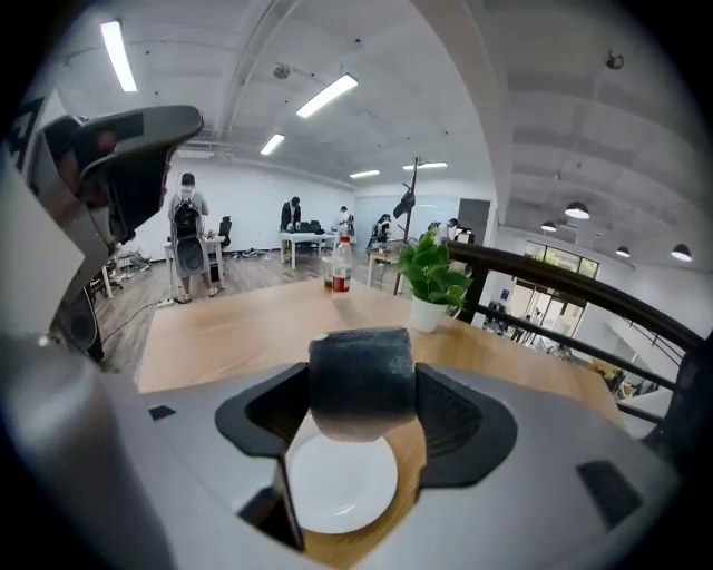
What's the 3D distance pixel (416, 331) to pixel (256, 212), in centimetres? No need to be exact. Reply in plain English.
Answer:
As the crow flies, pixel (416, 331) to pixel (256, 212) is 642 cm.
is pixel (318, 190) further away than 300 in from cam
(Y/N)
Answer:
N
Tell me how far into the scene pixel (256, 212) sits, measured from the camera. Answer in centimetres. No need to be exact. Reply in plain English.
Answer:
Pixel (256, 212) is at a depth of 501 cm.
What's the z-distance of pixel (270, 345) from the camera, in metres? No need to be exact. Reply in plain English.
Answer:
The estimated depth of pixel (270, 345) from the camera is 0.34 m.
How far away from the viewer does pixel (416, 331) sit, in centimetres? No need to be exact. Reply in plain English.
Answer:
The depth of pixel (416, 331) is 46 cm.
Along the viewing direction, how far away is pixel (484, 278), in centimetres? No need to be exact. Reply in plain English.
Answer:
The distance from the camera to pixel (484, 278) is 57 cm.
